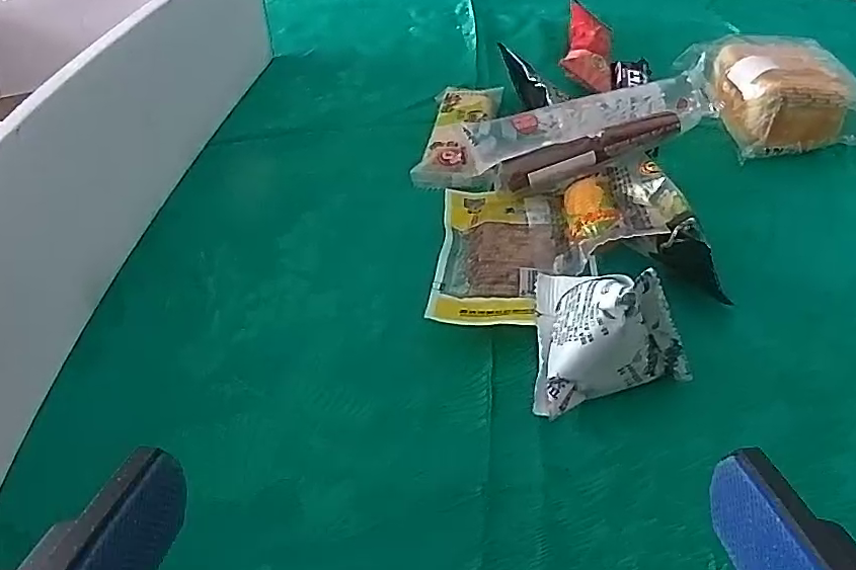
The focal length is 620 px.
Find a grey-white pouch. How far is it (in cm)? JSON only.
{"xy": [604, 342], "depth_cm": 20.0}
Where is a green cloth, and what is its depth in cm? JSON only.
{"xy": [335, 489], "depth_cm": 19.8}
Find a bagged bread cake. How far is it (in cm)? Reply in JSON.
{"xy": [781, 99], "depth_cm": 30.7}
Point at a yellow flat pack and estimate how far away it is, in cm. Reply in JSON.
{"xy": [497, 261], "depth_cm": 26.4}
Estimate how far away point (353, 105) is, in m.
0.391
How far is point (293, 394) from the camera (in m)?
0.228
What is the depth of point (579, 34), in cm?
41.8
